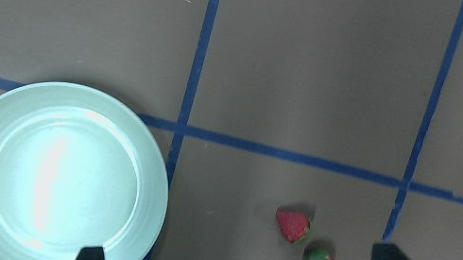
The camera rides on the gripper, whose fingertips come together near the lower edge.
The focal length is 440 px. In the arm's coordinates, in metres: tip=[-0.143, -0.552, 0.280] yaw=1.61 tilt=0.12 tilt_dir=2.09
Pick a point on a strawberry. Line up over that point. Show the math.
Strawberry: pixel (295, 223)
Spot straight below the gripper: (193, 144)
Offset right in the image ~ 0.096 m
Offset up in the image ~ -0.077 m
Image right, in the arm's axes = (cos(yaw), sin(yaw)) = (cos(1.61), sin(1.61)) = (-0.039, 0.999)
Image up, in the arm's axes = (-sin(yaw), cos(yaw)) = (-0.999, -0.039)
Move = offset right * image right + offset up * image up = 0.096 * (-0.039, 0.999) + (-0.077) * (-0.999, -0.039) = (0.073, 0.099) m
New position = tip + move = (-0.143, -0.552) + (0.073, 0.099) = (-0.070, -0.453) m
Length of the move = sqrt(0.073**2 + 0.099**2) = 0.123 m
Lined up before the move (within 0.02 m)? 0.123 >= 0.02, so no
